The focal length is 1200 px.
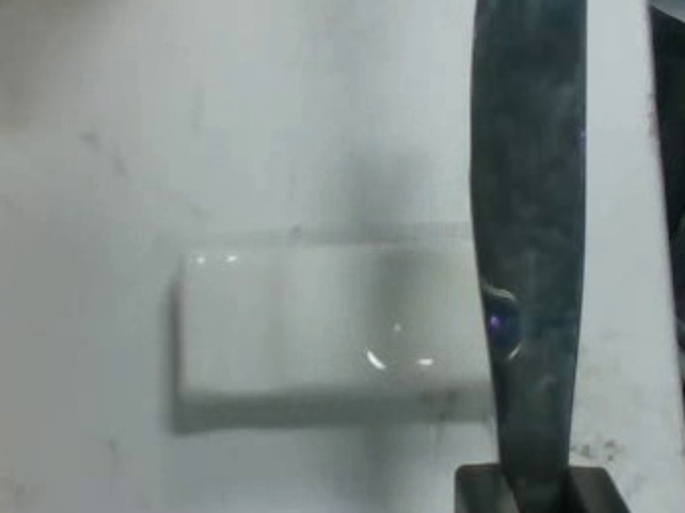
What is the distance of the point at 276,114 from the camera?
264mm

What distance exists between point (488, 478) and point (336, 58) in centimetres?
12.0

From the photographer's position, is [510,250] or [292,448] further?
[292,448]

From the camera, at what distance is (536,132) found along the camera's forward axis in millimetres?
172

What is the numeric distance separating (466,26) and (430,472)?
0.323 ft

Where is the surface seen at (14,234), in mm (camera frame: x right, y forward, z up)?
(-69, 255, 5)

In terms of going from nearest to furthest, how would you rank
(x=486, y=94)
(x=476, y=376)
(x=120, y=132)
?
1. (x=486, y=94)
2. (x=476, y=376)
3. (x=120, y=132)

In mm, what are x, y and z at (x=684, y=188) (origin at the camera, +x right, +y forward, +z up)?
(182, 651, 36)

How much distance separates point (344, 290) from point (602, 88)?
7.7 cm

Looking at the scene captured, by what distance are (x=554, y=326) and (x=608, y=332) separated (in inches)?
3.25

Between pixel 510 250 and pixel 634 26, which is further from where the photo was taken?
pixel 634 26

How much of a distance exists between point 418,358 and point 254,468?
42mm

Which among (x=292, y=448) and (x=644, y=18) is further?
(x=644, y=18)

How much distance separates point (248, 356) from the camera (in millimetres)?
236

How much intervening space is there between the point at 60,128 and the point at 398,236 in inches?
2.98

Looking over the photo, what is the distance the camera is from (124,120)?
0.261 metres

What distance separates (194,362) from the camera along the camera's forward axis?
0.235 metres

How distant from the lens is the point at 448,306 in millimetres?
238

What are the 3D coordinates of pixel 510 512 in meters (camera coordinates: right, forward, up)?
(0.023, 0.163, -0.035)

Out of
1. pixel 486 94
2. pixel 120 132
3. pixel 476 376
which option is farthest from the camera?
pixel 120 132

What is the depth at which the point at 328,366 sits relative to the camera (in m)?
0.236

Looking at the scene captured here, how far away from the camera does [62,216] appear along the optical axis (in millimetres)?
256

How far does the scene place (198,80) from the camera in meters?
0.264
